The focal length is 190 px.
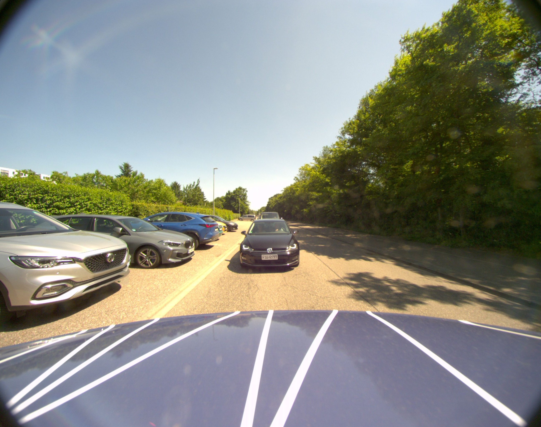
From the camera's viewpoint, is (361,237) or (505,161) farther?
(361,237)

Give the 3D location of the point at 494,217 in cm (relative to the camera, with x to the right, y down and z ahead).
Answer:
(904, 7, 769)

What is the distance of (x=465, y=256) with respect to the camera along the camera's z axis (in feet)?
25.9

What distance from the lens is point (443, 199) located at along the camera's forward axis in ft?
38.4

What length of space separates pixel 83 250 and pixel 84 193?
800 cm

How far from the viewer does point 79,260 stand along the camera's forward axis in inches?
114

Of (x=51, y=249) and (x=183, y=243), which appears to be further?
(x=183, y=243)

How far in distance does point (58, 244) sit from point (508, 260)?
13.3m

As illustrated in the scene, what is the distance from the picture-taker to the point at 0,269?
7.56 ft

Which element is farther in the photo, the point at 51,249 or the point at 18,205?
the point at 18,205

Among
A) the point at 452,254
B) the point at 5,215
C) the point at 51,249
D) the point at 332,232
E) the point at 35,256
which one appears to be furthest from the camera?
the point at 332,232

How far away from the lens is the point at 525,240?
7.79m

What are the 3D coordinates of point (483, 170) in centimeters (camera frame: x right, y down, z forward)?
(969, -206, 869)

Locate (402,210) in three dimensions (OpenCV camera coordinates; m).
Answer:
(9.94, -0.42, 14.44)

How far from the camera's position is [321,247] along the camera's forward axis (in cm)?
1024

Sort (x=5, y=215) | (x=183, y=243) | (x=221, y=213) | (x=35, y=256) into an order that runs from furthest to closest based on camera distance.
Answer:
(x=221, y=213) → (x=183, y=243) → (x=5, y=215) → (x=35, y=256)

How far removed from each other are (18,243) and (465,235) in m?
16.0

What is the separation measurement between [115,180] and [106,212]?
688cm

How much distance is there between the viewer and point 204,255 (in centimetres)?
786

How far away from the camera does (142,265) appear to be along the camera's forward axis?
5146mm

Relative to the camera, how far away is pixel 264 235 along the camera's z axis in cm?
727

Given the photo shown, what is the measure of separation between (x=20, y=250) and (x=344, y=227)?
23724 mm

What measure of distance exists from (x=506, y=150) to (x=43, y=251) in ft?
46.2
